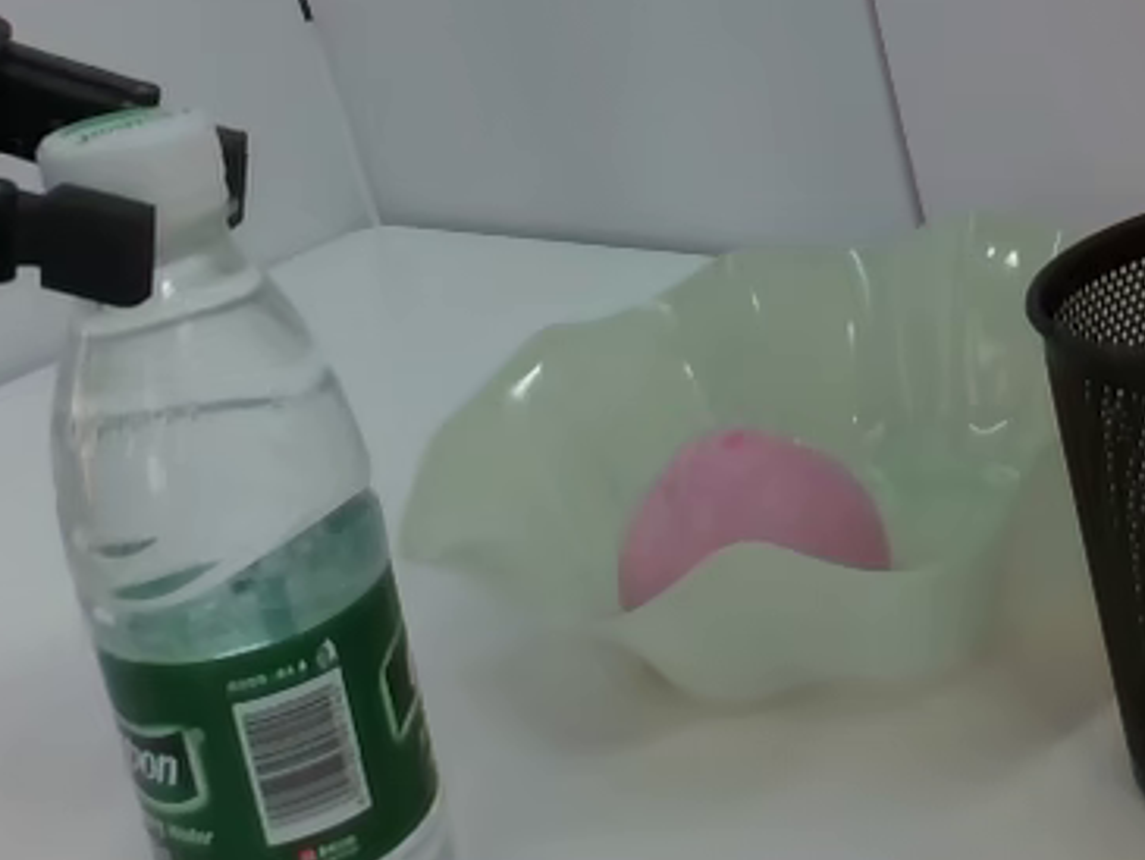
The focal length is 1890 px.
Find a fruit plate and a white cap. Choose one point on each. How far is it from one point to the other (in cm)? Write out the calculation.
Fruit plate: pixel (889, 359), depth ≈ 56.3 cm
White cap: pixel (158, 161), depth ≈ 34.4 cm
Offset across the image ≈ 16.4 cm
Depth offset = 56.3 − 34.4 = 21.9 cm
Distance = √(offset across the image² + depth offset²) = √(16.4² + 21.9²) = 27.4 cm
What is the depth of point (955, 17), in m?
0.661
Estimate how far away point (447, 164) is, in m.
0.943
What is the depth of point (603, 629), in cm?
42.1
